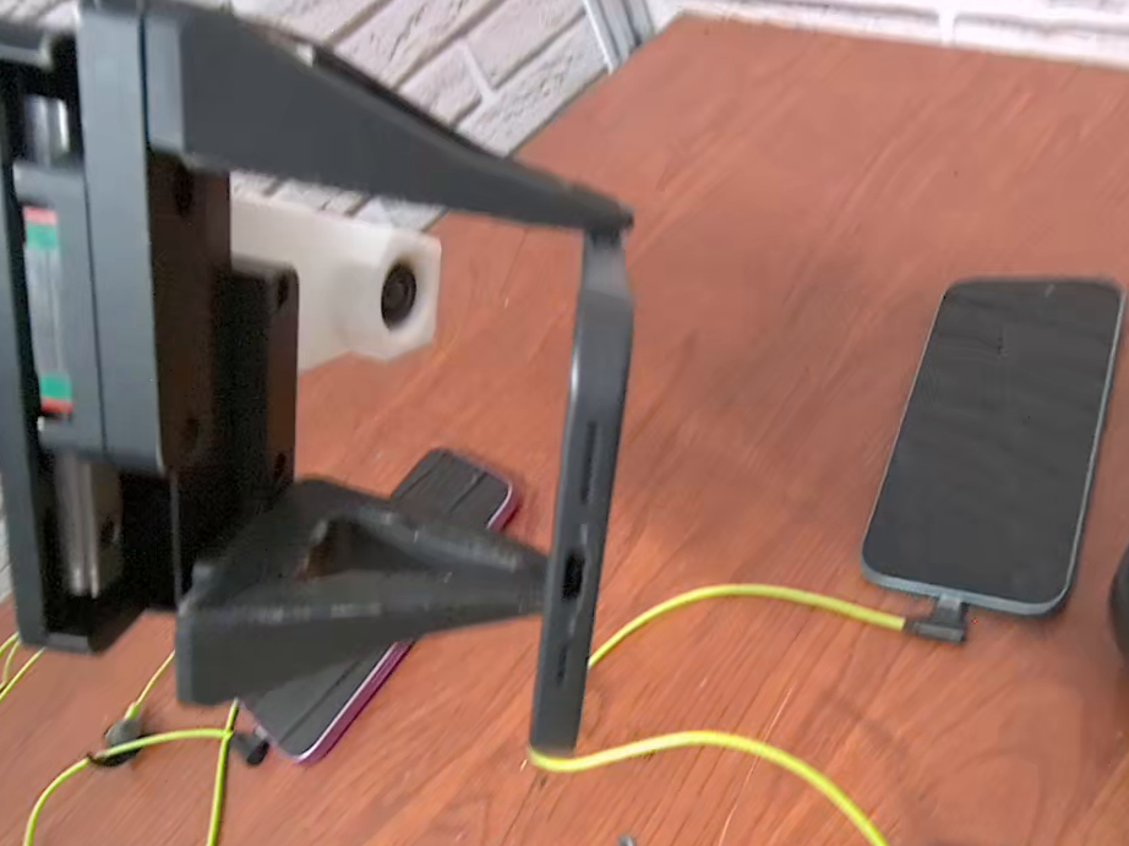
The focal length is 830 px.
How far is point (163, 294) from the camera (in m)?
0.12
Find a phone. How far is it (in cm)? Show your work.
Location: (977, 522)
Edges: (903, 417), (1096, 455)
Size in the image = √((1096 - 903)² + (455 - 417)²) = 197 px
Actual size ≈ 6.9 cm
Depth = focal length × actual size / size in the image = 830 × 6.9 / 197 = 29.1 cm
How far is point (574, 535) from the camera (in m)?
0.12
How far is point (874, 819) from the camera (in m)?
0.25
